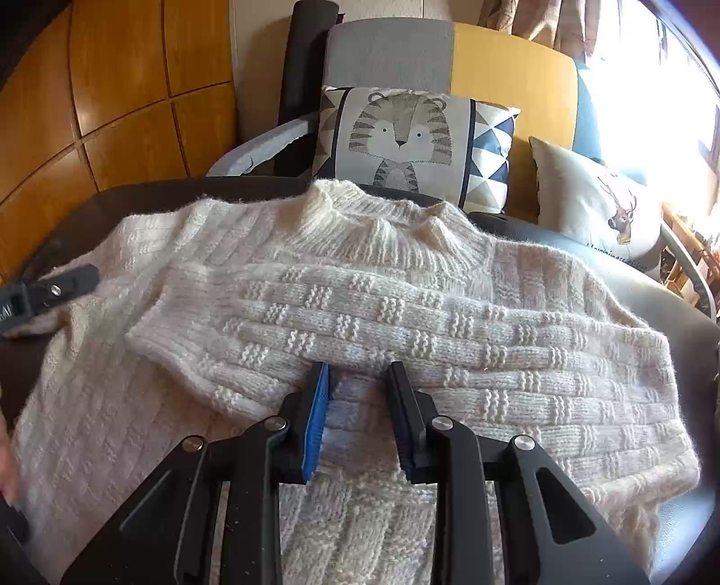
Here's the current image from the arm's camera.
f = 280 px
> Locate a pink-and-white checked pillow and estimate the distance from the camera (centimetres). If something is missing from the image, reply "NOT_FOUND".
NOT_FOUND
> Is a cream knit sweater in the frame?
yep
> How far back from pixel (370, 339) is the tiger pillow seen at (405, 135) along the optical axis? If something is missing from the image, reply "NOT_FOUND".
approx. 42.9 cm
